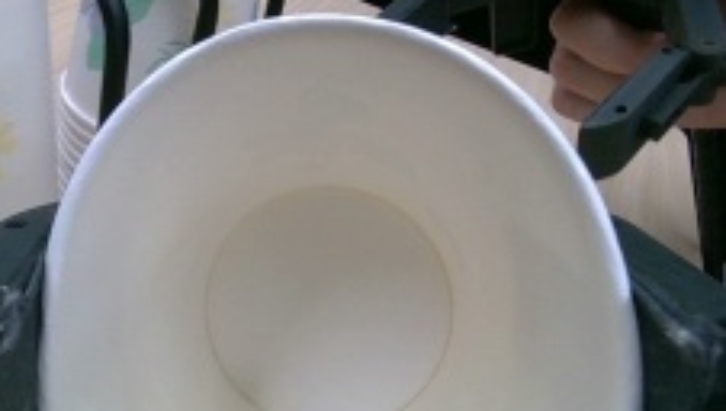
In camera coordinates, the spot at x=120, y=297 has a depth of 9 cm.
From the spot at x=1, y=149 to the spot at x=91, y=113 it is 8 cm.
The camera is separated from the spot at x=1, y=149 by 14 cm.
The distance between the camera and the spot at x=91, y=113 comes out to 23 cm.
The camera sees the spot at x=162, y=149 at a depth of 8 cm.
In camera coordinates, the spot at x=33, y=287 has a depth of 7 cm.
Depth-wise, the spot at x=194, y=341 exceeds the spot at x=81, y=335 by 2 cm.
